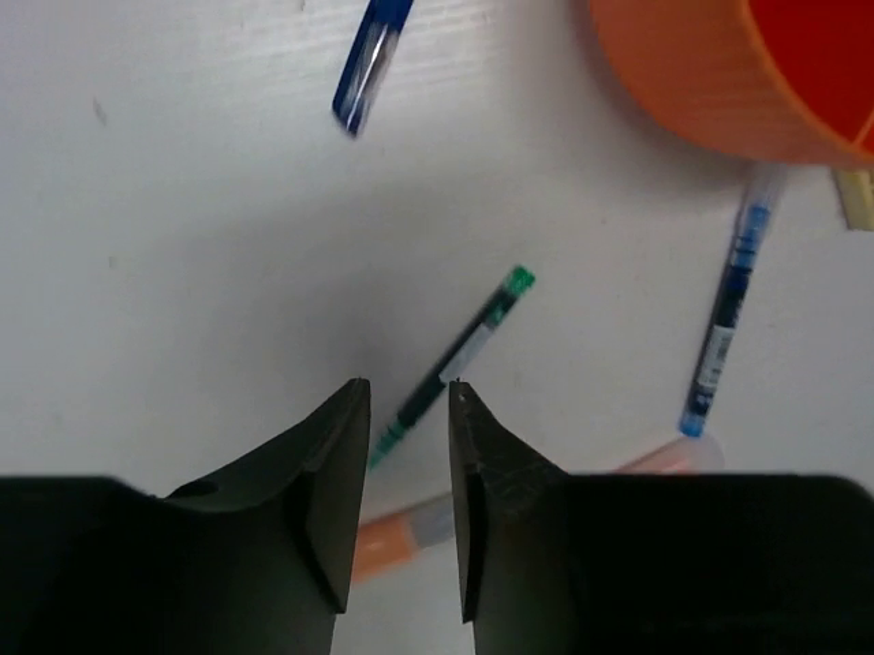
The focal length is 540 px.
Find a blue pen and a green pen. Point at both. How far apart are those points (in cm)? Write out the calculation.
Blue pen: pixel (374, 44), depth ≈ 18.3 cm
Green pen: pixel (489, 317), depth ≈ 22.1 cm
Offset across the image ≈ 10.3 cm
Depth offset = 22.1 - 18.3 = 3.8 cm
Distance = sqrt(offset across the image^2 + depth offset^2) = sqrt(10.3^2 + 3.8^2) = 11.0 cm
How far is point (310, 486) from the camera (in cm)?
7.9
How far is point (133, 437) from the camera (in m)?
0.23
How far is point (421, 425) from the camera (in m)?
0.24
